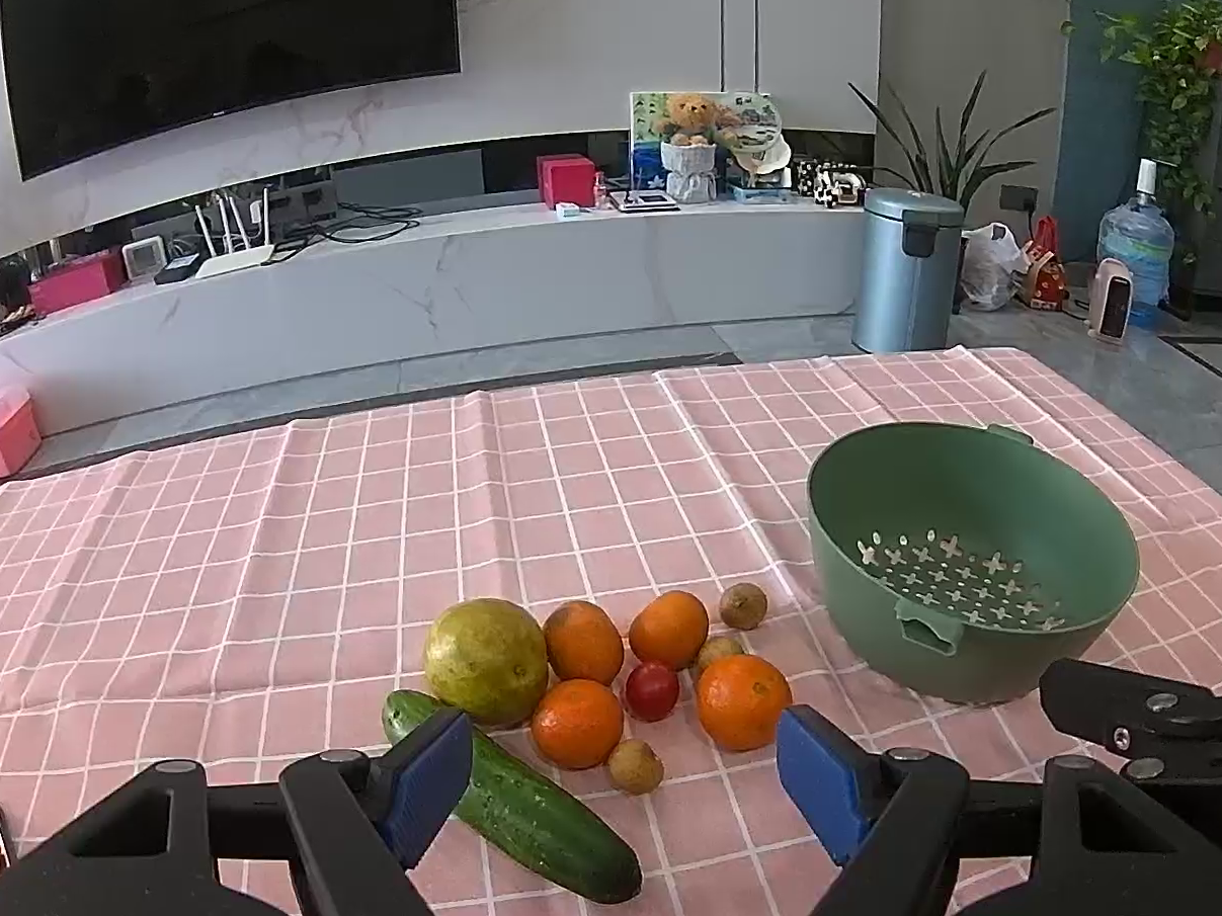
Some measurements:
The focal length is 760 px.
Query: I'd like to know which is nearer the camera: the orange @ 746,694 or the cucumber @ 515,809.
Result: The cucumber is nearer.
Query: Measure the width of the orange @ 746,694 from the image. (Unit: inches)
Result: My estimate is 1.8 in.
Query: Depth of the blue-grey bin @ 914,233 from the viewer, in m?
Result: Around 1.494 m.
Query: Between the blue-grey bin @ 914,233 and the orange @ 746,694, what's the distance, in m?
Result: ~1.500 m
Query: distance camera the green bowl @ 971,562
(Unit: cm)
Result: Its depth is about 46.0 cm.
